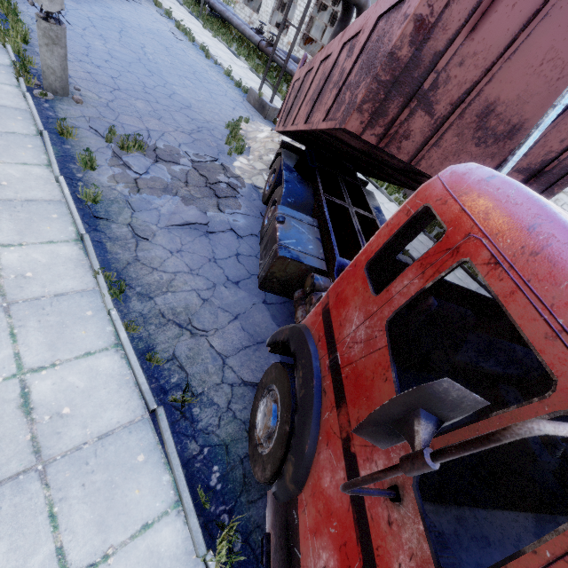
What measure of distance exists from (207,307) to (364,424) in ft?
12.8

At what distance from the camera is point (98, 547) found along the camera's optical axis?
2.56m

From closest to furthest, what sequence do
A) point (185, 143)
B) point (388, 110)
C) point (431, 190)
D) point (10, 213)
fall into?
point (431, 190) < point (388, 110) < point (10, 213) < point (185, 143)

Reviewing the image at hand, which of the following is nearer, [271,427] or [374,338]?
[374,338]

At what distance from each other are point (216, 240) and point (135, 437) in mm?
3852

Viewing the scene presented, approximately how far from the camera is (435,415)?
0.97 m

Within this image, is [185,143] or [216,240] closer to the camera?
[216,240]

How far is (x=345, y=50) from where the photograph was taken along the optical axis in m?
4.09

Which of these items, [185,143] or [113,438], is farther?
[185,143]

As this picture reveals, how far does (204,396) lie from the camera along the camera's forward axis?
3816mm

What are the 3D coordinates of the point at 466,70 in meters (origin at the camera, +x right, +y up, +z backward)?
(1.80, 2.11, -2.81)

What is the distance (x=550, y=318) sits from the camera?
1.07 m

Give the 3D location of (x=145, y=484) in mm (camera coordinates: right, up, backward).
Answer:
(-1448, -2100, -2980)

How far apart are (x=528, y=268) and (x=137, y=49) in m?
15.4

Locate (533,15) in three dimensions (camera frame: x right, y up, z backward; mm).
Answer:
(2201, 2365, -2502)

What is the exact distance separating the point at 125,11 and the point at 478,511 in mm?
21230

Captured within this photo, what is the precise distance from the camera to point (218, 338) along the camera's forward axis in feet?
14.6

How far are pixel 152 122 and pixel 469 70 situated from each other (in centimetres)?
798

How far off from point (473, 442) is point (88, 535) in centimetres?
346

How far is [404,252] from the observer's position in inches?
379

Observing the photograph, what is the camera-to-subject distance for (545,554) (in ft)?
2.89

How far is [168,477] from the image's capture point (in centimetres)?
310

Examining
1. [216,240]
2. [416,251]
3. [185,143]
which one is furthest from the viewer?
[416,251]
